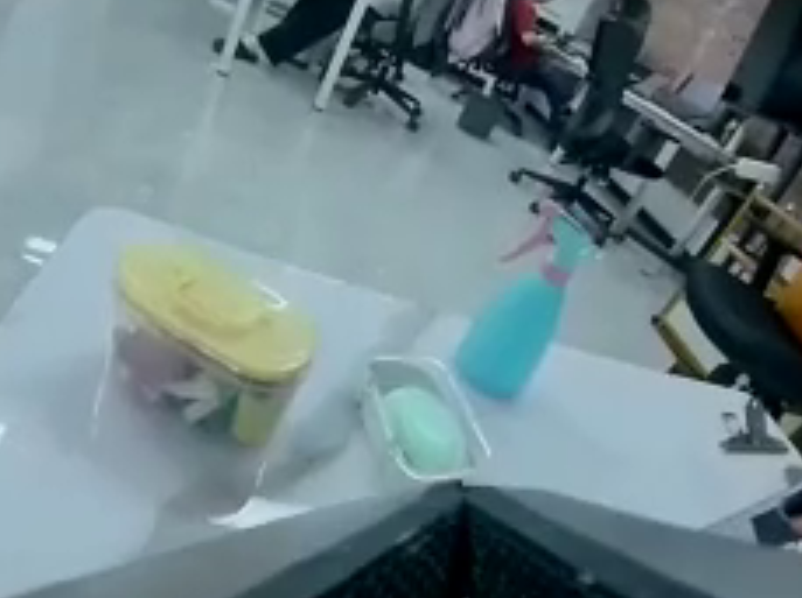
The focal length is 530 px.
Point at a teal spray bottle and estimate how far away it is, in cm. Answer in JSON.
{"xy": [513, 330], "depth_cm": 50.0}
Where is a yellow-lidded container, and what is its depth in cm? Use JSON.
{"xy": [208, 344], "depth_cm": 29.5}
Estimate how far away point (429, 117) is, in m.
3.402
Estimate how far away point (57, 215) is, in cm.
104.6
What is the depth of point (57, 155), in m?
1.212
